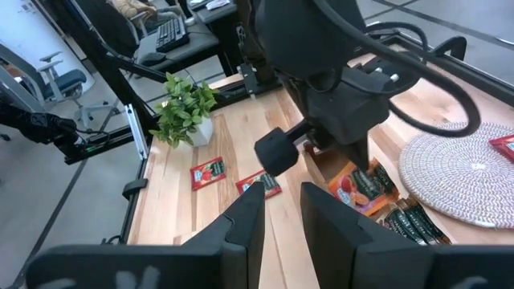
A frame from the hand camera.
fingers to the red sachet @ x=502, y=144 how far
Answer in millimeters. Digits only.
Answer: 439
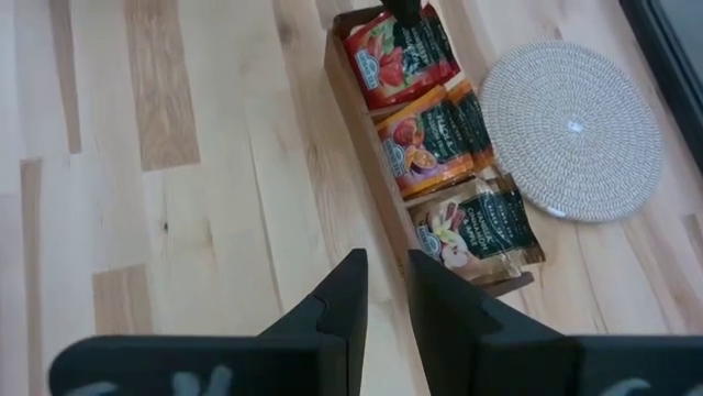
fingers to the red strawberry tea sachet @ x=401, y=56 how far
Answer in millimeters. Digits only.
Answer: 220
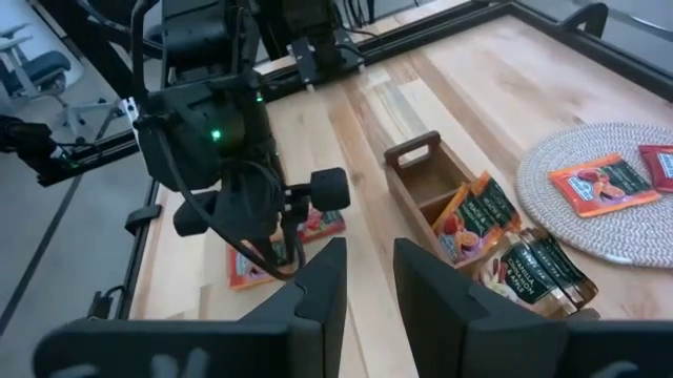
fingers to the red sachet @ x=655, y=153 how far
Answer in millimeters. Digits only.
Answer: 414
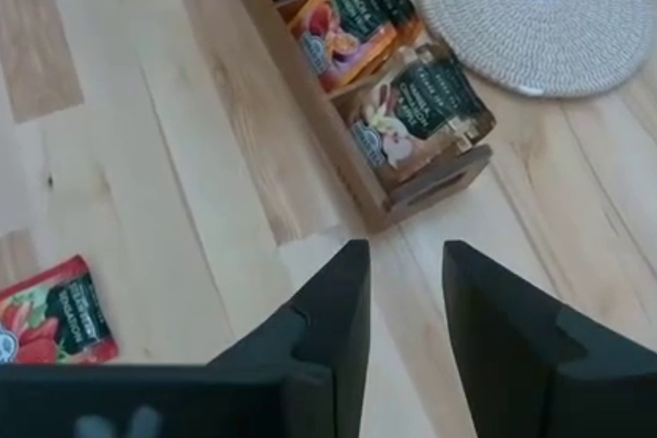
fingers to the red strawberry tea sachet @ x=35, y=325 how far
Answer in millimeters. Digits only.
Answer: 280
